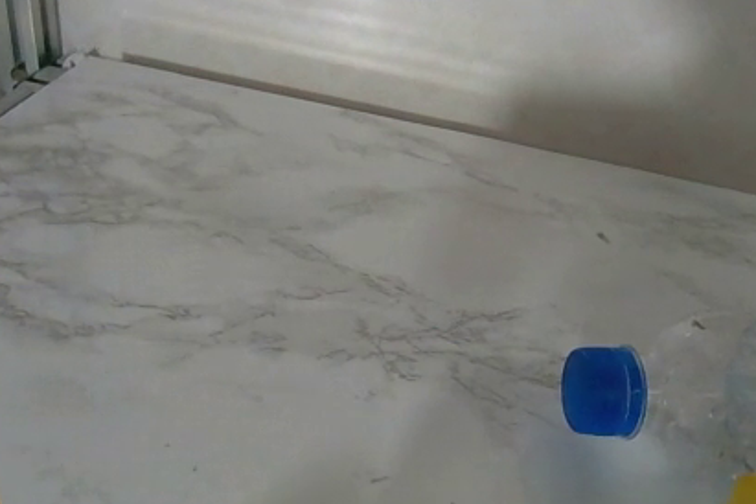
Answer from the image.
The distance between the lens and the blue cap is 0.240 m.
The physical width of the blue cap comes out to 0.028 m.
